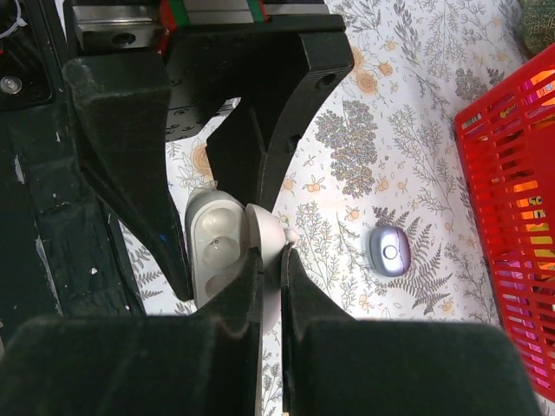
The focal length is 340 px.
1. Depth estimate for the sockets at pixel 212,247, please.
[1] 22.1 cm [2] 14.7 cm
[2] 14.7 cm
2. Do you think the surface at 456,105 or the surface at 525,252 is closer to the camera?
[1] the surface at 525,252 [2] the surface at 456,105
[1] the surface at 525,252
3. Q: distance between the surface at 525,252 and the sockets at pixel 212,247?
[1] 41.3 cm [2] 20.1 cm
[1] 41.3 cm
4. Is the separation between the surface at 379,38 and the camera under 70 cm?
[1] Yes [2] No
[1] Yes
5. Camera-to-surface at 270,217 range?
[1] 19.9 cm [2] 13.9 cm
[2] 13.9 cm
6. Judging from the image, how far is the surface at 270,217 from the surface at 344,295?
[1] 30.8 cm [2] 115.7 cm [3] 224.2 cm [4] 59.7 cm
[1] 30.8 cm
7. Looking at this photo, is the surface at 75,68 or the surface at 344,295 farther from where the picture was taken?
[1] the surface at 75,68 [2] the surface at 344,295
[2] the surface at 344,295
